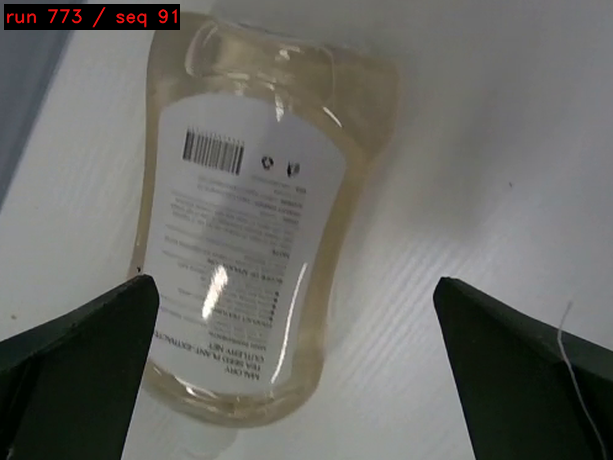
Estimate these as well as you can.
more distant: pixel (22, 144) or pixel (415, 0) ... pixel (22, 144)
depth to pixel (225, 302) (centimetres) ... 18
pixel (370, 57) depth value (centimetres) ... 19
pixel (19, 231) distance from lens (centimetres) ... 24
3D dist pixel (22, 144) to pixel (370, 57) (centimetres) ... 17
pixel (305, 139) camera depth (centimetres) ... 16
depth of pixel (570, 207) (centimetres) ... 19
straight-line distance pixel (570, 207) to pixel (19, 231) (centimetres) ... 26
